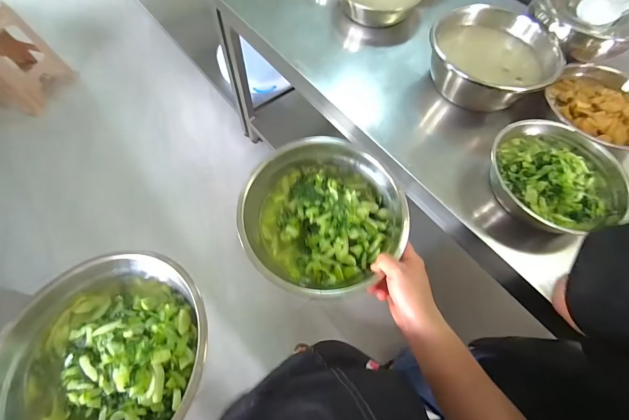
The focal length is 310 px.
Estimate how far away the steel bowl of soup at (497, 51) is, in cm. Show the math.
Edge pixels: (430, 60), (565, 60)
Actual size ≈ 35.1 cm
Apparent size = 565 - 430 = 135 px
Depth = focal length · actual size / apparent size = 310 · 35.1 / 135 = 80.6 cm
